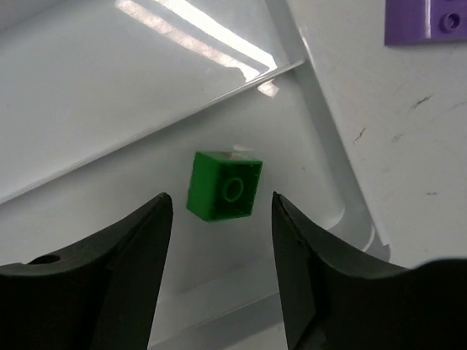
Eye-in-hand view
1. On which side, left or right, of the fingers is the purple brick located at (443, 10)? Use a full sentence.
The side of the gripper that the purple brick located at (443, 10) is on is the right.
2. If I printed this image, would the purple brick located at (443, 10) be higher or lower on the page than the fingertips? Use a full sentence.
The purple brick located at (443, 10) is higher in the image.
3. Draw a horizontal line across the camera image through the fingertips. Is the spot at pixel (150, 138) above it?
Yes.
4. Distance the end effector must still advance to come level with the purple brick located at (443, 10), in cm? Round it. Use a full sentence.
Measured along the approach axis, the fingertips are short of the purple brick located at (443, 10) by 9 centimetres.
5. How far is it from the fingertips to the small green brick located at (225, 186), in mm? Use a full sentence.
Measured from the fingertips, the small green brick located at (225, 186) is 16 millimetres away.
